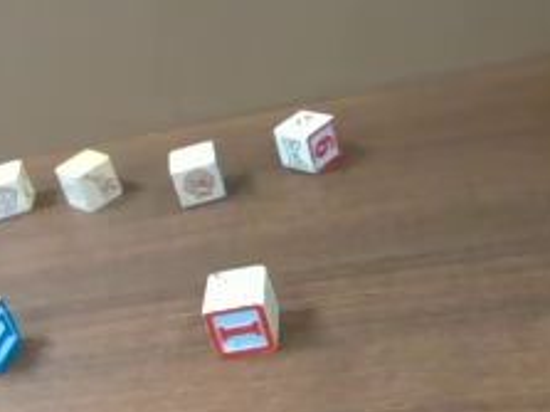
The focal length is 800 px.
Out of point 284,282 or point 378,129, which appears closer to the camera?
point 284,282

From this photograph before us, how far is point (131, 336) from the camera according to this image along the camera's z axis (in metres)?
0.429

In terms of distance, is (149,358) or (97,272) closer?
(149,358)

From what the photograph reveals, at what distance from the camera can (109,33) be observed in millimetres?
608

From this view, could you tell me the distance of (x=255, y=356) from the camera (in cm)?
39.3

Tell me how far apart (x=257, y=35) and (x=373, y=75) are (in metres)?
0.094

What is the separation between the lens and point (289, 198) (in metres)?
0.510

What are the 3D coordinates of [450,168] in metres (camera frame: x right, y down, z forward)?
(0.108, -0.023, 0.492)

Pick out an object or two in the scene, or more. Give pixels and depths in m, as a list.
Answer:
- red-faced cube (240, 309): 0.382 m

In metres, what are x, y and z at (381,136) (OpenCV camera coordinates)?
(0.073, -0.048, 0.552)

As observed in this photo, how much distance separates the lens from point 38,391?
411mm

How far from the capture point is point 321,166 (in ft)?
1.745

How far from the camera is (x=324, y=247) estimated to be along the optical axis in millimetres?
455

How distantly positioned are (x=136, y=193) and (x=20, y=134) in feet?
0.507

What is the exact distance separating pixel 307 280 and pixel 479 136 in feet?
0.545

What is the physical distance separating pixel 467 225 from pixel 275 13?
0.240m

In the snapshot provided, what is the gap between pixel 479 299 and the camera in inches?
15.26

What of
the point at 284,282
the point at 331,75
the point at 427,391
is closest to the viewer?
the point at 427,391
